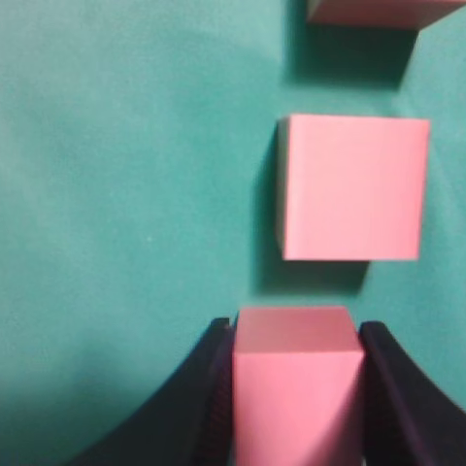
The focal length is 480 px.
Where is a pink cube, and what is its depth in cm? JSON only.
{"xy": [296, 389], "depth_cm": 10.5}
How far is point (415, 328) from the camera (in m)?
0.14
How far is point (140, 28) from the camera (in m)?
0.12
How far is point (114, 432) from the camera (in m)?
0.07
